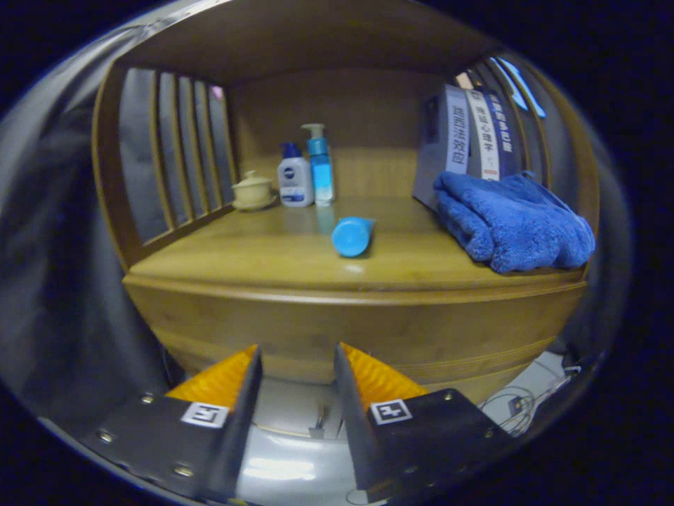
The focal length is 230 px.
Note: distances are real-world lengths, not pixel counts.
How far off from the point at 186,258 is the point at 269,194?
0.239m

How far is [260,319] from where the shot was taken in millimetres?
170

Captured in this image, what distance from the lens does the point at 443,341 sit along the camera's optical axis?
16.6cm

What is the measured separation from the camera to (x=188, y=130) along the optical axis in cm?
28.2

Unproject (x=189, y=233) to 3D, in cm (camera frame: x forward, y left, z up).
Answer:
(30.7, 22.8, 3.8)

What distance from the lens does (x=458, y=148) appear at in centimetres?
26.8

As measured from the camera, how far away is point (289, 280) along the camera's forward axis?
6.64 inches

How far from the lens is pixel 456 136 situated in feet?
0.852

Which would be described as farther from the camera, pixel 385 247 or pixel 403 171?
pixel 403 171

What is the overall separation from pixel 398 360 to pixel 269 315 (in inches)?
4.78

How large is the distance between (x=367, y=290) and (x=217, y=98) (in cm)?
53.9

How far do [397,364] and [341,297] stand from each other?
0.100 metres

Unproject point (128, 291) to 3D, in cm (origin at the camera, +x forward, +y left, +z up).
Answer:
(18.3, 24.0, -5.0)

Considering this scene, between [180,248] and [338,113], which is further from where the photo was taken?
[338,113]

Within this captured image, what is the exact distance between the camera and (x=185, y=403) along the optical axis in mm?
51

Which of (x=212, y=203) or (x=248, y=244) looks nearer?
(x=248, y=244)

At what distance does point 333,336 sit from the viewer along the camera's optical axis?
17.0cm

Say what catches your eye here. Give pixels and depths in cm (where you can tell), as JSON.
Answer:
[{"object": "blue pump bottle", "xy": [320, 166], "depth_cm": 38.3}, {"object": "white bottle", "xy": [295, 180], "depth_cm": 38.3}, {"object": "blue towel", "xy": [512, 221]}, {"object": "small lidded cup", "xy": [254, 191], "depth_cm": 38.4}, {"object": "blue cylindrical bottle", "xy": [352, 237], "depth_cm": 19.0}, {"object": "slatted side panel", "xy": [175, 150], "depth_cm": 26.2}]
